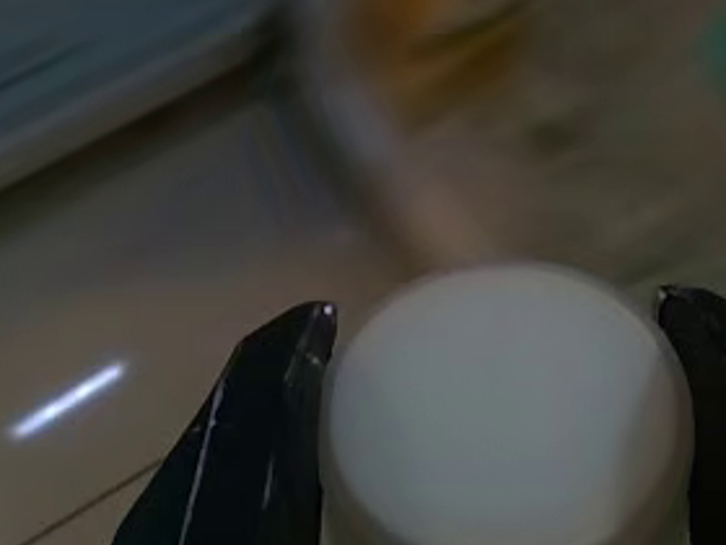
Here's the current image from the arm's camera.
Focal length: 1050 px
- the surface at (569,419) camera depth: 95 mm.
- distance from the surface at (457,522) to the white cap located at (504,408): 11 mm.
- distance from camera to the white cap located at (504,408): 96 mm.
- the surface at (410,421)–the surface at (563,478) distance: 14 mm.
- Euclidean the surface at (569,419)–the surface at (198,437): 33 mm.
- distance camera to the surface at (457,522): 91 mm.
